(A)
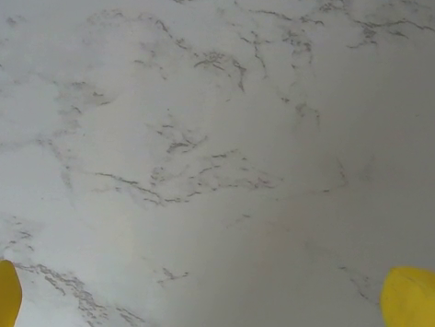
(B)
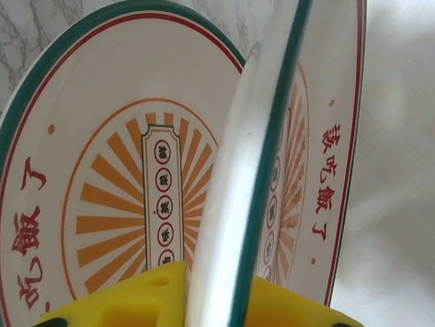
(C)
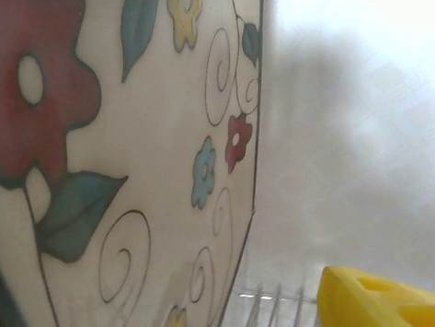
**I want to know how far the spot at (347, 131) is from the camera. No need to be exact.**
36 centimetres

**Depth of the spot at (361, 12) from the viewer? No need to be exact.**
31 centimetres

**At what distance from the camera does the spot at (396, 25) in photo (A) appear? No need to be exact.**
17 centimetres

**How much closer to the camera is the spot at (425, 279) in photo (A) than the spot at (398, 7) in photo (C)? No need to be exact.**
22 centimetres

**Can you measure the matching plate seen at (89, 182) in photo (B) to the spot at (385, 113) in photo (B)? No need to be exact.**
23 centimetres

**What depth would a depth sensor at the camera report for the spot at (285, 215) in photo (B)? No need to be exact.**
17 centimetres

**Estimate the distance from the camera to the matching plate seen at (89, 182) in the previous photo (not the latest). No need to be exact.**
14 centimetres

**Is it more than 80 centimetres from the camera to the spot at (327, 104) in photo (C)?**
Nope

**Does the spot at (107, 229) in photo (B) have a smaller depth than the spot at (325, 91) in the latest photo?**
Yep

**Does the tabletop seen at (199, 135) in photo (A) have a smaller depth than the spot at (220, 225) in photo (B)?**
Nope

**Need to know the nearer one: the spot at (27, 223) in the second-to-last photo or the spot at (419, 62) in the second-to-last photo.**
The spot at (27, 223) in the second-to-last photo

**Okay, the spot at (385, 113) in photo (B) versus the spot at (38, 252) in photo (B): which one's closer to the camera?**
The spot at (38, 252) in photo (B)

